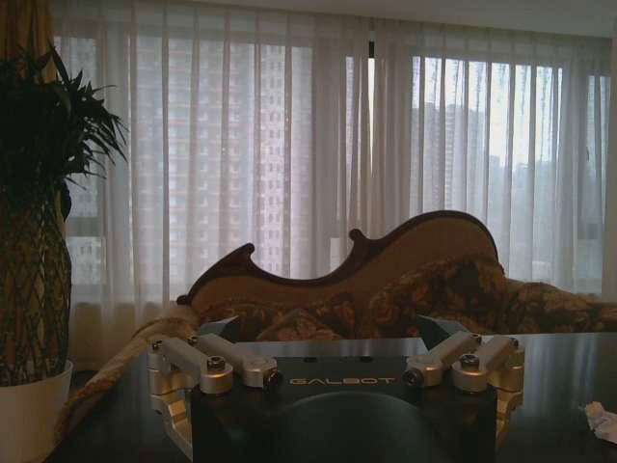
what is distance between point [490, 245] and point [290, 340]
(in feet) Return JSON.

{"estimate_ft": 4.0}

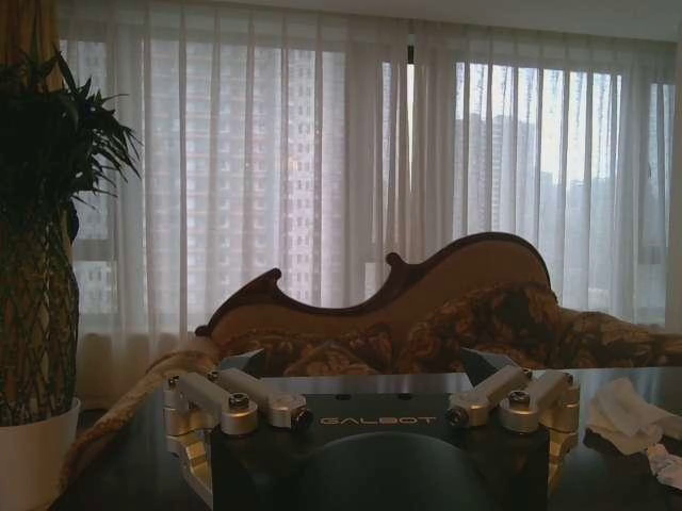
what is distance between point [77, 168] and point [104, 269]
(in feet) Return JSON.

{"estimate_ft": 3.0}

